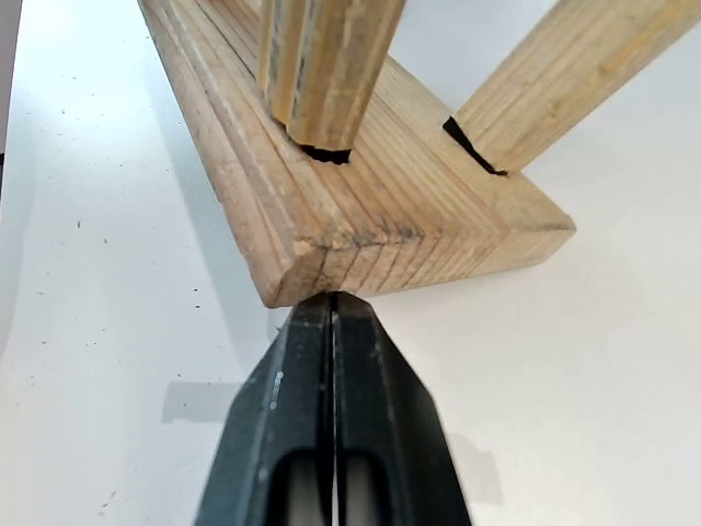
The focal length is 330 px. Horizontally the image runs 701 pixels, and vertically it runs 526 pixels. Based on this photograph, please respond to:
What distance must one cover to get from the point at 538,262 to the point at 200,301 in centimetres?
14.8

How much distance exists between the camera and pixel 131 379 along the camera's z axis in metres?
0.12

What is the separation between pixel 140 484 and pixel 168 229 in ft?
0.33

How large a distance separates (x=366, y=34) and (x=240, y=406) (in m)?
0.08

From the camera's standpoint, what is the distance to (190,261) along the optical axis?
0.472 ft

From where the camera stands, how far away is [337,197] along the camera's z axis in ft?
0.28

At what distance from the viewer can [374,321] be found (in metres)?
0.07

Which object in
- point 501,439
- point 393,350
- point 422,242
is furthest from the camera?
point 501,439

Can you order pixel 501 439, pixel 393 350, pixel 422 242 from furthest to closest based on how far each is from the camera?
pixel 501 439 → pixel 422 242 → pixel 393 350

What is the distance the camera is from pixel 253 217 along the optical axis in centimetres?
8.5

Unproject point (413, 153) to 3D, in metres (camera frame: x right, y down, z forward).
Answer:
(0.026, -0.047, 0.123)

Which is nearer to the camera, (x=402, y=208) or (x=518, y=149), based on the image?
(x=402, y=208)

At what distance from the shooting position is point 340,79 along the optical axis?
0.08 meters

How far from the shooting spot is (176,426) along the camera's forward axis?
11.2cm

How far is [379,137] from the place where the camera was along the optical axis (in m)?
0.12

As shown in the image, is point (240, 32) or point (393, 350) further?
point (240, 32)

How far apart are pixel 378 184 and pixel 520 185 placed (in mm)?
84

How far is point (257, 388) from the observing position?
6.4 centimetres

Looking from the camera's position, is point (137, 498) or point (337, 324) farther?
point (137, 498)

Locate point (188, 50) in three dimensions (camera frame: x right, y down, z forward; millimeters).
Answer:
(-56, -84, 121)

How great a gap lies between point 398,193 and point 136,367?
0.366 ft

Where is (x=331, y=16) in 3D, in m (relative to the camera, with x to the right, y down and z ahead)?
(-0.002, -0.054, 0.068)

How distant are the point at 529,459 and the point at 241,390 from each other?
10.9 cm
